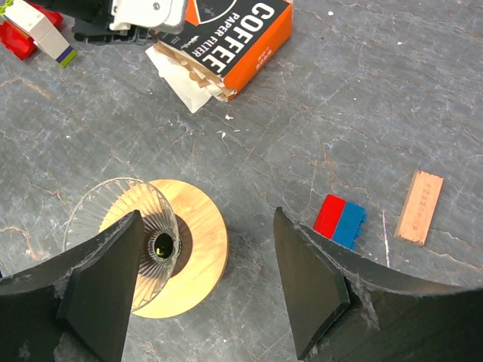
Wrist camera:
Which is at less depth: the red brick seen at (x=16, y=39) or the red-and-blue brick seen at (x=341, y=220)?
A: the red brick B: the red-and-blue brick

B

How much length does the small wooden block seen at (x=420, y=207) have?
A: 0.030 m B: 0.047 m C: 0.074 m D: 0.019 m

C

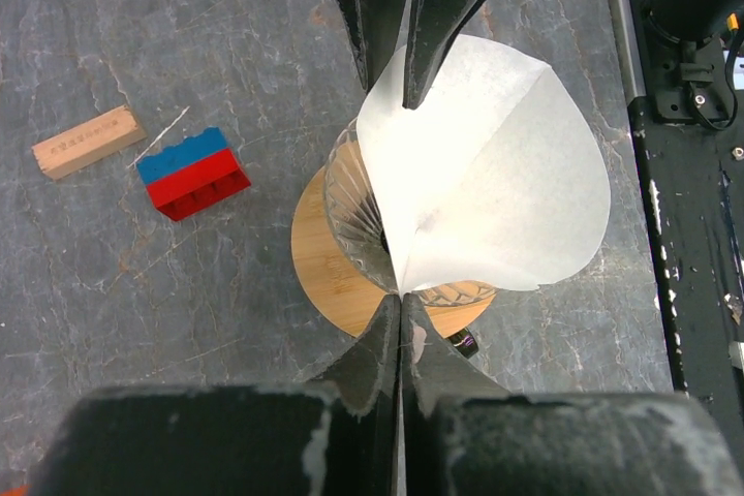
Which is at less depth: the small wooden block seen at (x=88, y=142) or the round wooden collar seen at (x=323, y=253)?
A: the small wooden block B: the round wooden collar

B

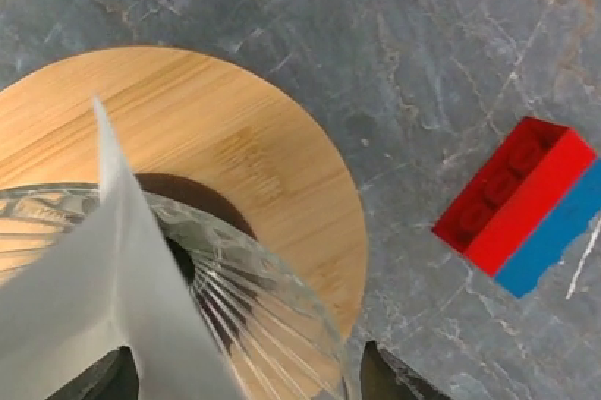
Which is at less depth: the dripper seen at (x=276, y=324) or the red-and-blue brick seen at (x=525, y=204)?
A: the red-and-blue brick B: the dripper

B

